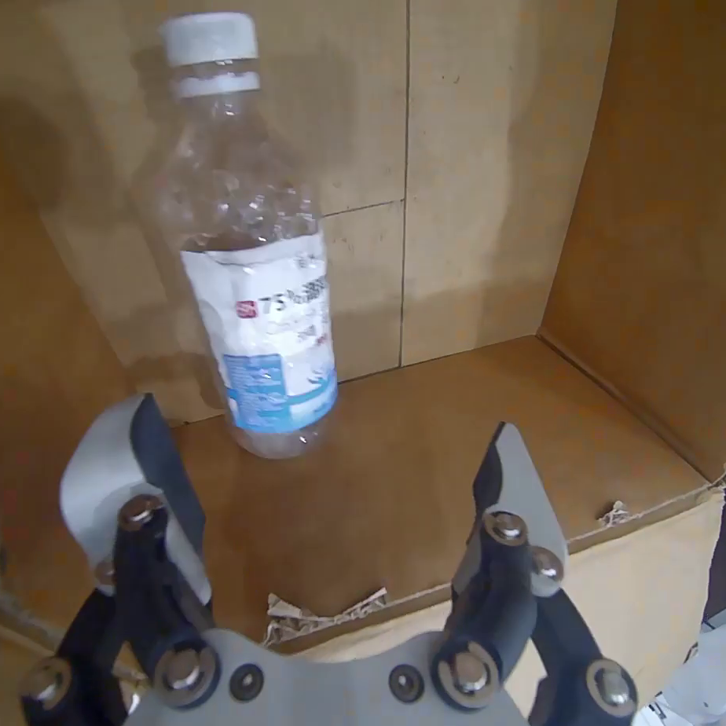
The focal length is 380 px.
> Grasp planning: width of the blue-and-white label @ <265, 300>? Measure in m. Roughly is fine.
0.06 metres
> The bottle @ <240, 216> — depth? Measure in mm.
137 millimetres
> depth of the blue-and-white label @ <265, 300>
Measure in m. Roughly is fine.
0.15 metres
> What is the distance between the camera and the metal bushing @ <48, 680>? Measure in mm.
70 millimetres
